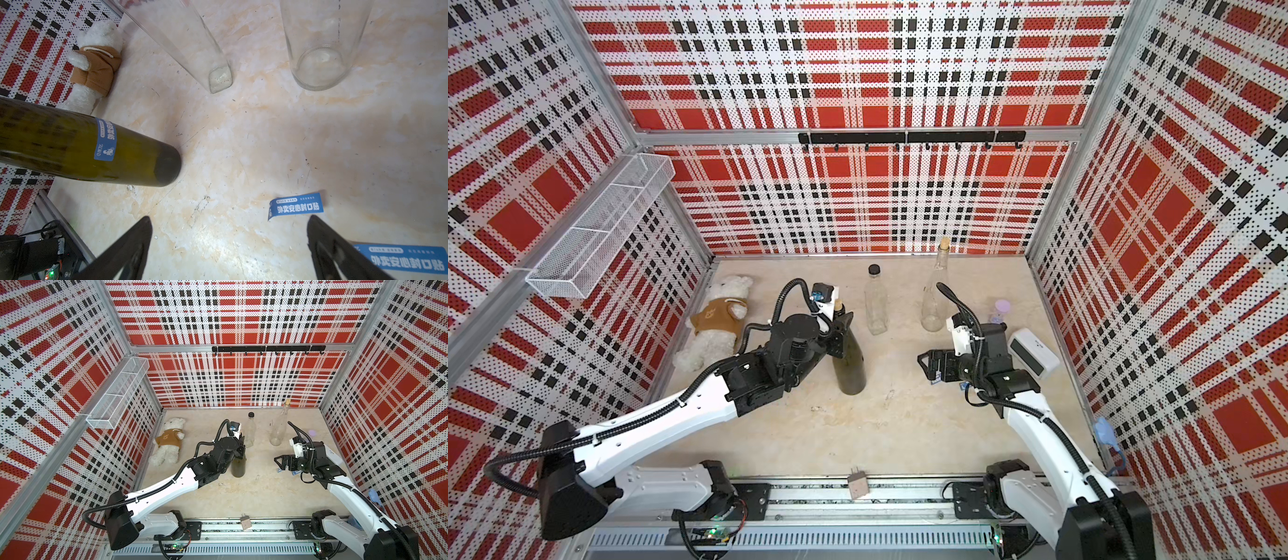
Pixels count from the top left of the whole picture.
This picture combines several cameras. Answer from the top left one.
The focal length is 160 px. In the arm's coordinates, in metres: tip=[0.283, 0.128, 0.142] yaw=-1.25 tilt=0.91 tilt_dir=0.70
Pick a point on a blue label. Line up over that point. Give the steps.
Blue label: at (105, 140)
Spot straight below the gripper: (269, 213)
Error right in the image ≈ -0.164 m
Error up in the image ≈ 0.075 m
Image right, in the arm's axes = (cos(yaw), sin(yaw)) = (cos(-1.25), sin(-1.25)) = (0.315, -0.949)
Image up, in the arm's axes = (-sin(yaw), cos(yaw)) = (0.949, 0.315)
Move = error right · image right + error up · image up = -0.164 · (0.315, -0.949) + 0.075 · (0.949, 0.315) = (0.020, 0.179) m
Target = tip + move = (0.283, 0.128) + (0.020, 0.179) = (0.303, 0.307) m
Distance to move = √(0.020² + 0.179²) = 0.180 m
Lined up to begin with (within 0.02 m)? 0.180 ≥ 0.02, so no
